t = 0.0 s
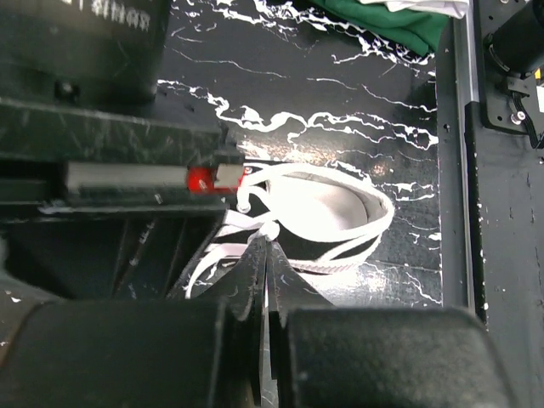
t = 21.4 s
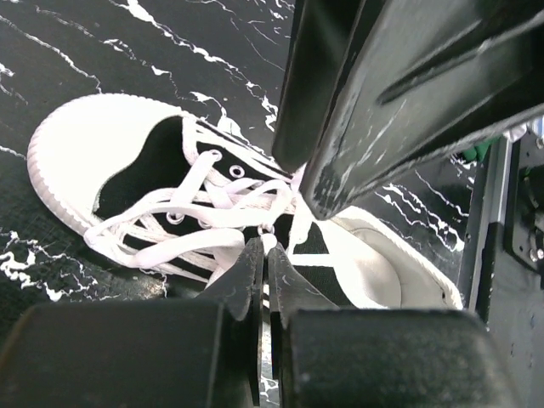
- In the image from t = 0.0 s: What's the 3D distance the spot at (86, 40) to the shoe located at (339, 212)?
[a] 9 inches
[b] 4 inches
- a
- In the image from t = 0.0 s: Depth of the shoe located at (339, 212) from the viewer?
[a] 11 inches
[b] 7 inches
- a
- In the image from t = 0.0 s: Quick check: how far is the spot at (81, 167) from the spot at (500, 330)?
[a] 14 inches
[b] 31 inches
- a
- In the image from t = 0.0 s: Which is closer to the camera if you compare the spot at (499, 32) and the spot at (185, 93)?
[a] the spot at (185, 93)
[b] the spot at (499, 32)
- a
